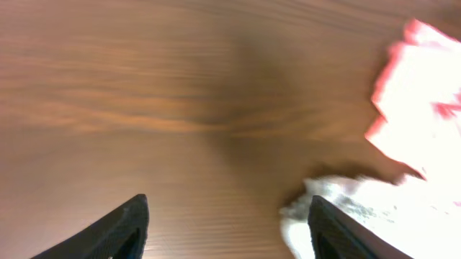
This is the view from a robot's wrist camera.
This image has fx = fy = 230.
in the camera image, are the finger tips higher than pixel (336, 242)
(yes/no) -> Yes
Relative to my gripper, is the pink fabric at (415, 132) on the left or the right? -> Right
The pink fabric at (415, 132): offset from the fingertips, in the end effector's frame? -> Right 290 mm, down 85 mm, forward 257 mm
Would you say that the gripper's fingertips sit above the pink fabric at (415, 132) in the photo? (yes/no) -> No
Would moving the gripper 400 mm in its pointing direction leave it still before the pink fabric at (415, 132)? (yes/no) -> No
